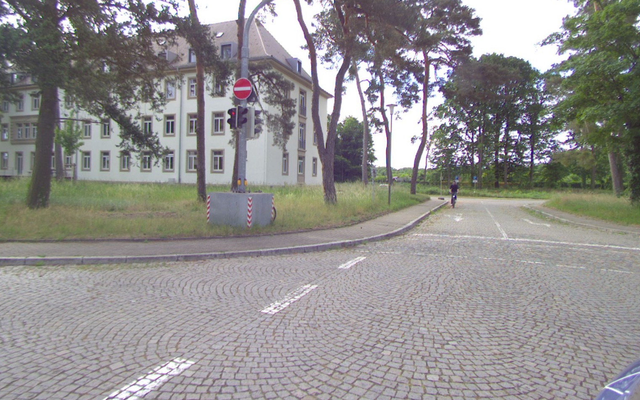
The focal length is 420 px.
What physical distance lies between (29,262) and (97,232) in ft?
7.57

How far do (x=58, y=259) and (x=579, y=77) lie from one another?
19.7 meters

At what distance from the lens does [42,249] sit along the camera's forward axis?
25.9ft

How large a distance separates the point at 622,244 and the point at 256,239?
9.93m

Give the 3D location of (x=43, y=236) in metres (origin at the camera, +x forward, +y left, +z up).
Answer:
(8.76, 6.11, -0.78)

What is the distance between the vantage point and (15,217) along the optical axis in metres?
10.9

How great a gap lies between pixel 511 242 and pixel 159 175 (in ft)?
120

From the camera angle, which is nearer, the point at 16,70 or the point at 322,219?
the point at 16,70

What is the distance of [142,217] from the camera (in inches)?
483

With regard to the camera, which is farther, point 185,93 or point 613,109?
point 185,93

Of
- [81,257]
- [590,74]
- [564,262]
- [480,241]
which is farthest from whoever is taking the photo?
[590,74]

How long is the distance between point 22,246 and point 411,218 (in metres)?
13.6

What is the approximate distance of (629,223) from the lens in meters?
18.2

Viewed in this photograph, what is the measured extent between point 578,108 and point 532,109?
67.7 m

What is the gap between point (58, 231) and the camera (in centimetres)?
938

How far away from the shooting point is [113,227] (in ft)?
32.8

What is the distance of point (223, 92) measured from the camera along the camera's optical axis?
1420cm

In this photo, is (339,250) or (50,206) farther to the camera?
(50,206)

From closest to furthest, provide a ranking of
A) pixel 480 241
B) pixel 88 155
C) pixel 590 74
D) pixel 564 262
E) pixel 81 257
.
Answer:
1. pixel 81 257
2. pixel 564 262
3. pixel 480 241
4. pixel 590 74
5. pixel 88 155

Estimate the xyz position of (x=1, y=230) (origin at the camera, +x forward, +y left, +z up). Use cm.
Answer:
(897, 730, -68)

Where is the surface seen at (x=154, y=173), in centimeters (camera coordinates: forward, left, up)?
(4140, 1707, 260)

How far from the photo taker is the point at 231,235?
10.5 metres

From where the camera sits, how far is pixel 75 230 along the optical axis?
9.36 m
